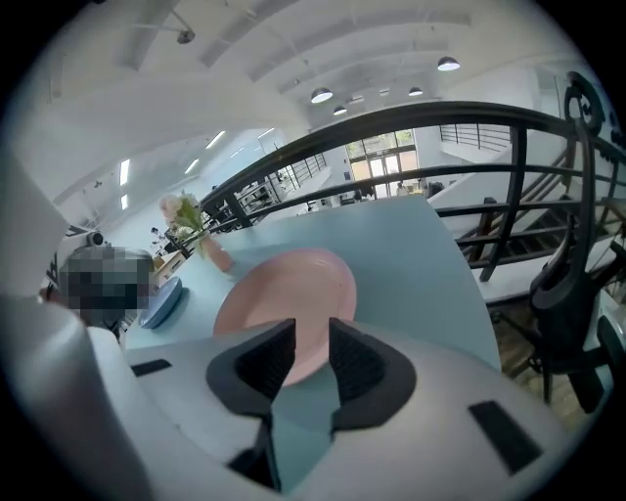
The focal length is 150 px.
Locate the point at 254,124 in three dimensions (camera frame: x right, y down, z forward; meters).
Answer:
(-1.421, -3.025, 2.900)

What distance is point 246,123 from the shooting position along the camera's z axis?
2.674 metres

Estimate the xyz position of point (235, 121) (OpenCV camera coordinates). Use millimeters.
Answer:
(-1649, -2680, 2379)

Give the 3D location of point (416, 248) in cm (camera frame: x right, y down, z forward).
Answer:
(18.9, 0.3, 23.5)

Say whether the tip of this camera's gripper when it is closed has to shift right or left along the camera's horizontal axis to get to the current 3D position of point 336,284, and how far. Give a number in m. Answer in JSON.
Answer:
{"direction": "right", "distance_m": 0.046}

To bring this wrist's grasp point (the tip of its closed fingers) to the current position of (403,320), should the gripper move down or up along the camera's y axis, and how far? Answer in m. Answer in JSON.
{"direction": "down", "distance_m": 0.038}

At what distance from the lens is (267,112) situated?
3.154 metres

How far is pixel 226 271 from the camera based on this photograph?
0.438m

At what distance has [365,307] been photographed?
7.46 inches

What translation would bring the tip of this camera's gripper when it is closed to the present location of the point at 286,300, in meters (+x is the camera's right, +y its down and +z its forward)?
(-0.039, 0.043, 0.144)

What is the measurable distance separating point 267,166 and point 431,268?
2.143 feet

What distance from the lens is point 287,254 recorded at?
31.2 centimetres

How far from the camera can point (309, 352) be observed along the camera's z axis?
0.157 meters

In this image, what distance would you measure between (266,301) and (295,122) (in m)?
6.425

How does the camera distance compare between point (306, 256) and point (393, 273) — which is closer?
point (393, 273)

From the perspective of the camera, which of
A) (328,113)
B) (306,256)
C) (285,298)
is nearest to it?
(285,298)

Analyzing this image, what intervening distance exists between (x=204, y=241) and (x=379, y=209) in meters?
0.516

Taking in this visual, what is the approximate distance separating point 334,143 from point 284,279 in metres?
0.475

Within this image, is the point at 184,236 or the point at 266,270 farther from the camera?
the point at 184,236

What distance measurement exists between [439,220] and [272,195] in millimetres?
3957

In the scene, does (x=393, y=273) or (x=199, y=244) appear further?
(x=199, y=244)

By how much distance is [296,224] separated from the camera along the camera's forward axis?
51.5 cm

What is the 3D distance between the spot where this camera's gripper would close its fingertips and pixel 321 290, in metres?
0.134

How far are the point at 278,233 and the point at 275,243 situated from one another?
0.065 metres

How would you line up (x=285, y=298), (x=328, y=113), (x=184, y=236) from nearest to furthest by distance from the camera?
1. (x=285, y=298)
2. (x=184, y=236)
3. (x=328, y=113)

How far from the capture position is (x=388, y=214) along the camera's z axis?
353mm

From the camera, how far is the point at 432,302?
153 millimetres
